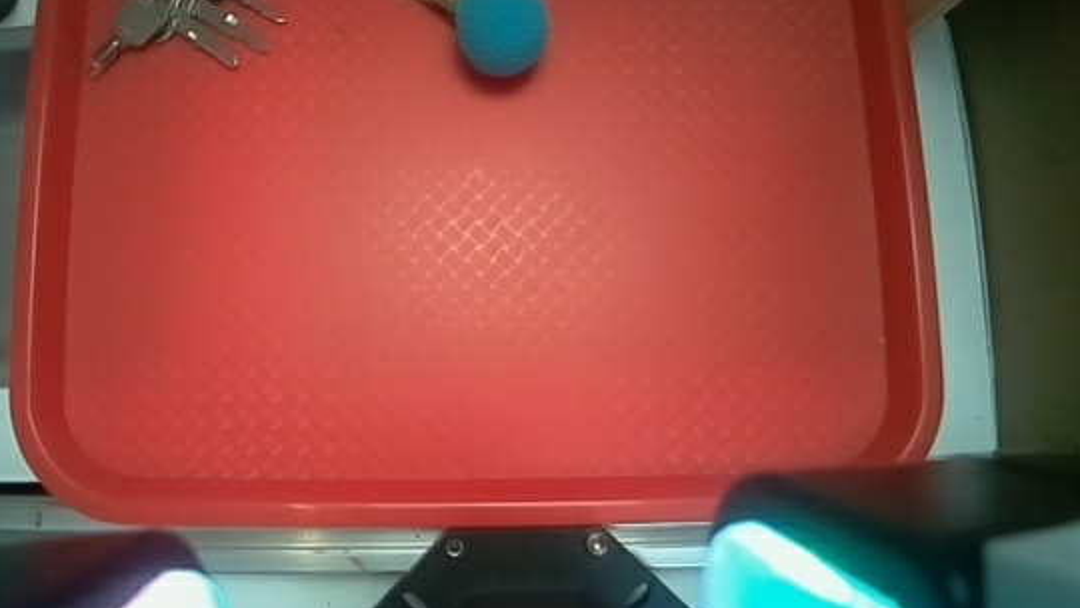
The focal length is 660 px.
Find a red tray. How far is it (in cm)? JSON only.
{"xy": [465, 491], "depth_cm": 27.8}
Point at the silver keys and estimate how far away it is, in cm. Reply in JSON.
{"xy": [177, 9], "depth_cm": 30.0}
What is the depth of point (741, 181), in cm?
30.0
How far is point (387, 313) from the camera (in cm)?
29.2
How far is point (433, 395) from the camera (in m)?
0.289
